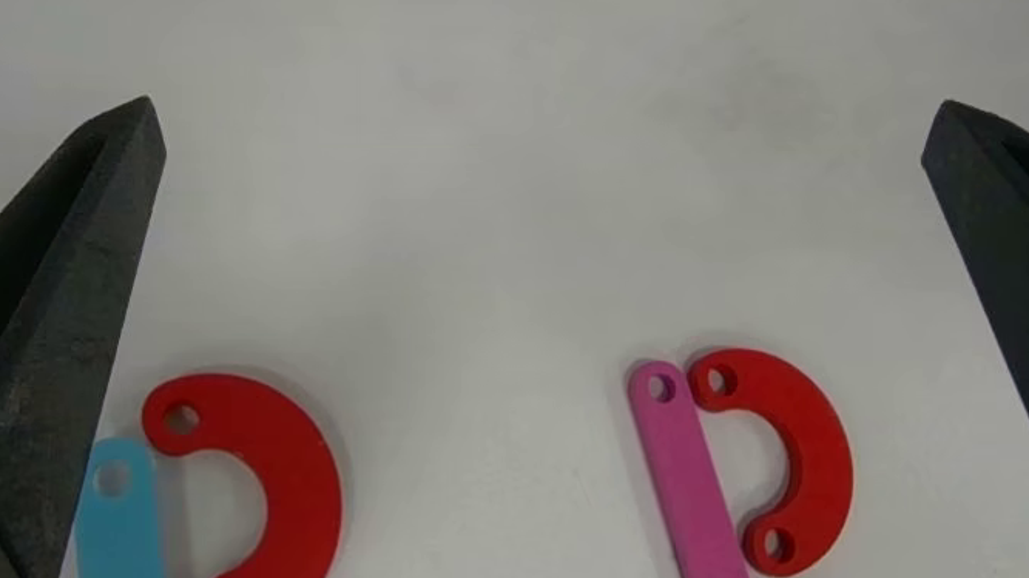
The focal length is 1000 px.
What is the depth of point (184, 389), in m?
0.27
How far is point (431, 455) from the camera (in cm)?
28.6
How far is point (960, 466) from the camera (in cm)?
32.4
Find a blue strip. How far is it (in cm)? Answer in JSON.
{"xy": [118, 540], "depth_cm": 24.8}
